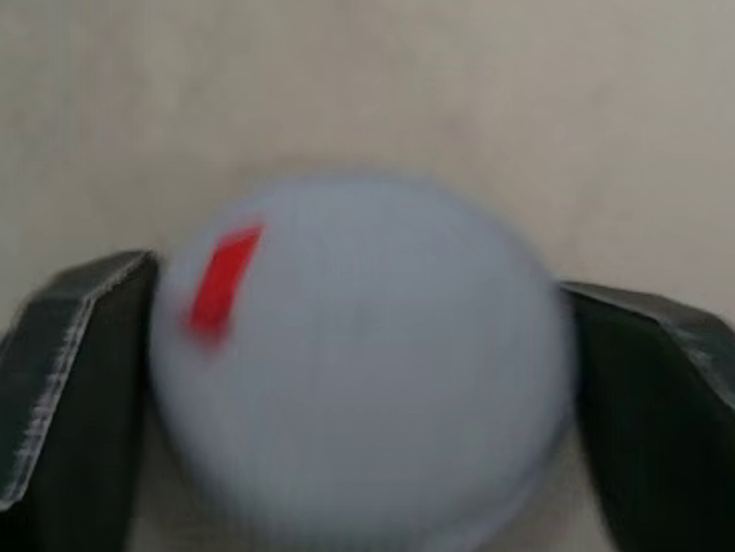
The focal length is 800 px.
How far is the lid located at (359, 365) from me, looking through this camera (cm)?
approx. 8.3 cm
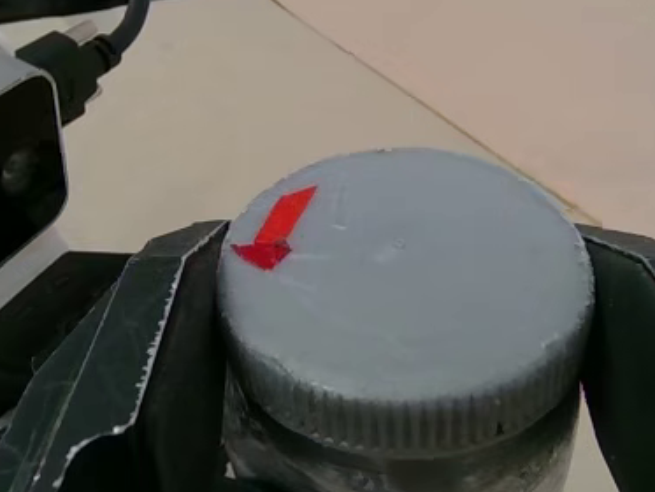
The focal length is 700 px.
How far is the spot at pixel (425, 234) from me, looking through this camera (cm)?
approx. 9.0 cm
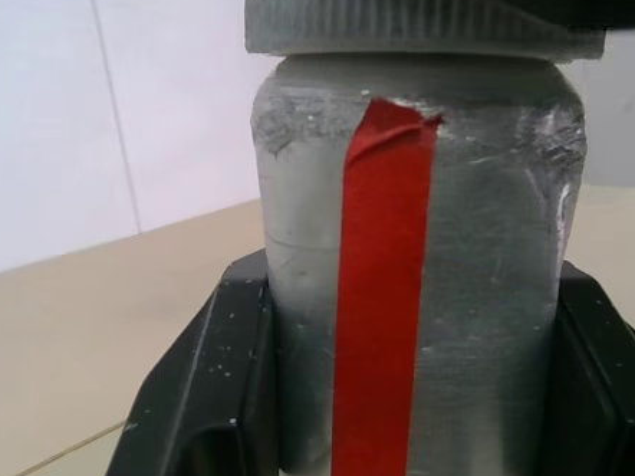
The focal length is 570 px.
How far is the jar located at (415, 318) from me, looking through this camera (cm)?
approx. 6.4 cm
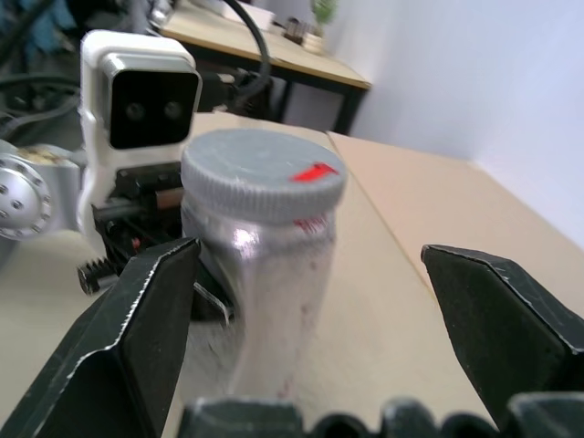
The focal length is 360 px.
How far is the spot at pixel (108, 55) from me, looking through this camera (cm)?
approx. 14.0 cm
